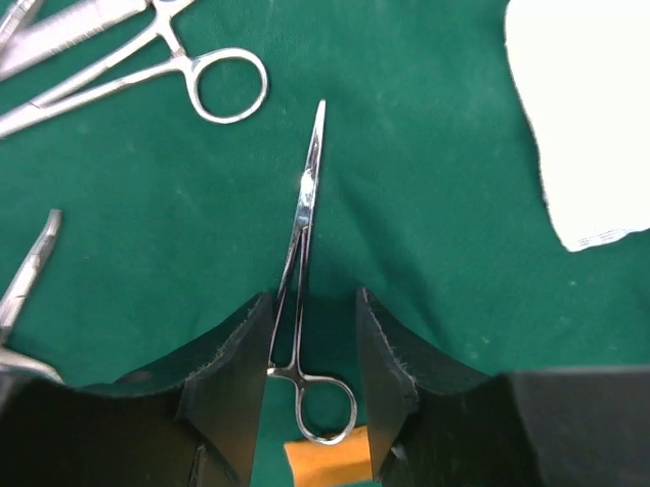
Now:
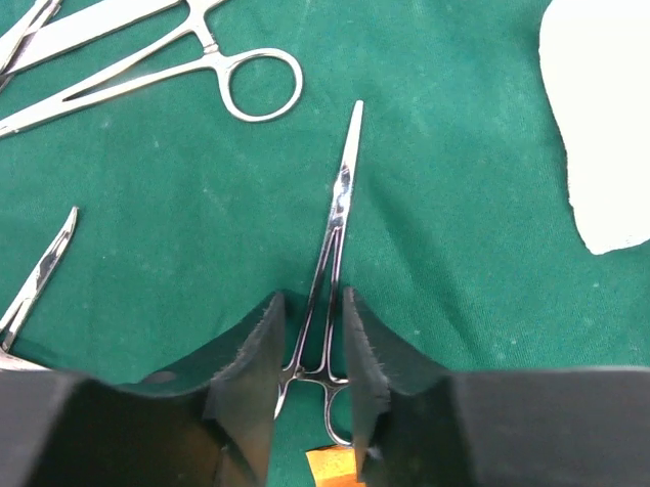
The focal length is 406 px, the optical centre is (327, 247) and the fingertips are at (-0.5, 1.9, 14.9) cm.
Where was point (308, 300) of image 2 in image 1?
[277, 298]
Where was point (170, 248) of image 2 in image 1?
[147, 248]
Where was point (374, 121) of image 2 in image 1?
[339, 119]
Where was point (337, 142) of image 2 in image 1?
[304, 142]
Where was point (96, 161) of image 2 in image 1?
[75, 165]
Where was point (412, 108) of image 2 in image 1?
[376, 106]
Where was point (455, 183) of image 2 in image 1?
[423, 180]
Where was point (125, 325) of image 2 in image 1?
[109, 323]
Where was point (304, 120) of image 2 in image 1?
[271, 120]
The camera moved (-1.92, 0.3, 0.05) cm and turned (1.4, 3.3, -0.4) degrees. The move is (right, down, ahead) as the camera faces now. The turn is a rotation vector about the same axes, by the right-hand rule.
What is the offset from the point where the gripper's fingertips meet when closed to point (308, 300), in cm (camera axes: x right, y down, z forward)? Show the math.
In image 1: (277, 298)
Lens distortion: small
Corrected for the turn = (277, 298) rotated by (-1.4, -3.3, 0.4) degrees = (252, 308)
Shift in x = 252 − 308 = -56 px
Pixels from centre = 252 − 327 = -75 px
Depth = (focal length × move right − pixels from centre × move ahead) ÷ shift = (406 × (-1.92) − (-75) × 0.05) ÷ (-56) = (-779.52 − (-3.75)) ÷ (-56) = -775.77 ÷ (-56) = 13.9 cm
Right of the camera = (x − centre x) × depth ÷ focal length = (308 − 327) × 13.9 ÷ 406 = -0.7 cm
Down from the camera = (y − centre y) × depth ÷ focal length = (300 − 247) × 13.9 ÷ 406 = 1.8 cm
Offset = (right, down, depth) − fingertips = (-0.7, 1.8, 13.9) − (-0.5, 1.9, 14.9) = (-0.2, -0.1, -1.0) cm
Between the fingers? yes
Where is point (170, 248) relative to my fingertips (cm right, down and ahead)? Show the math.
In image 1: (147, 248)
Lens distortion: small
Corrected for the turn = (147, 248) rotated by (-1.4, -3.3, 0.4) degrees = (118, 257)
Shift in x = 118 − 170 = -52 px
Pixels from centre = 118 − 327 = -209 px
Depth = (focal length × move right − pixels from centre × move ahead) ÷ shift = (406 × (-1.92) − (-209) × 0.05) ÷ (-52) = (-779.52 − (-10.45)) ÷ (-52) = -769.07 ÷ (-52) = 14.8 cm
Right of the camera = (x − centre x) × depth ÷ focal length = (170 − 327) × 14.8 ÷ 406 = -5.7 cm
Down from the camera = (y − centre y) × depth ÷ focal length = (248 − 247) × 14.8 ÷ 406 = 0.0 cm
Offset = (right, down, depth) − fingertips = (-5.7, 0.0, 14.8) − (-0.5, 1.9, 14.9) = (-5.2, -1.9, -0.1) cm
Between the fingers? no
